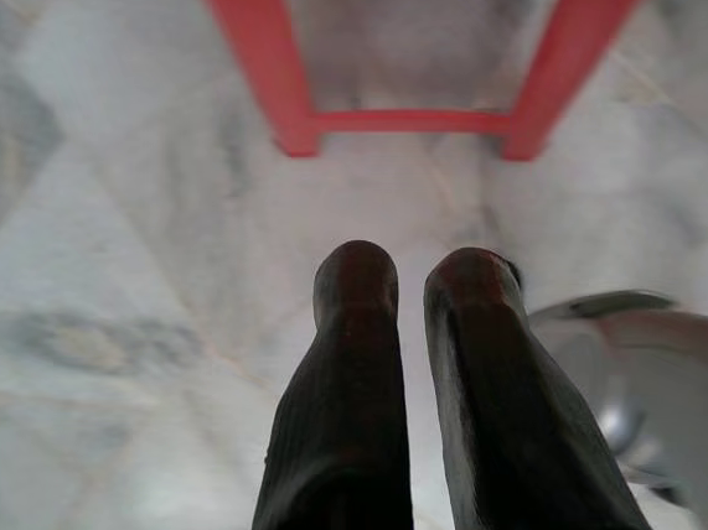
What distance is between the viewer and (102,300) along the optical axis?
2.248 ft

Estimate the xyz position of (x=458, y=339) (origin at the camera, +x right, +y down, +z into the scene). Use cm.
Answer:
(1.5, 1.1, 7.1)

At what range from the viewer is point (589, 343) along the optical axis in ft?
0.919

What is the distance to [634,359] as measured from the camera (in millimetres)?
249

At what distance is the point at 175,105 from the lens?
66.5cm

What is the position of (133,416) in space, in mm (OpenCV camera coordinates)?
(-294, 203, 688)

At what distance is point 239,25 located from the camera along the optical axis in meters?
0.328

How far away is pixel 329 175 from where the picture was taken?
648 mm

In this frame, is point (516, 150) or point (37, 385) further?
point (37, 385)

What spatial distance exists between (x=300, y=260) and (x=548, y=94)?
36.0 cm

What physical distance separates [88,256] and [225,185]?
0.209 metres

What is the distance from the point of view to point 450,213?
25.07 inches

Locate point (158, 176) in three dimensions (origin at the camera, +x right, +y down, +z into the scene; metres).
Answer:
(-0.257, -0.117, 0.671)

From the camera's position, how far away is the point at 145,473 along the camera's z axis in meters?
0.691

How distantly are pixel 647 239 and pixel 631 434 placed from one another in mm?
453

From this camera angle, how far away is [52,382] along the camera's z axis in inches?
27.49

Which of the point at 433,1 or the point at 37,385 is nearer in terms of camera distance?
the point at 433,1

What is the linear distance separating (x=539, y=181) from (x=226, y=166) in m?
0.403

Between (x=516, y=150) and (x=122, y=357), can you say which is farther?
(x=122, y=357)

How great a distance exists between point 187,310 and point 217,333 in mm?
50

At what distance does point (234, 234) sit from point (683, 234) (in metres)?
0.573
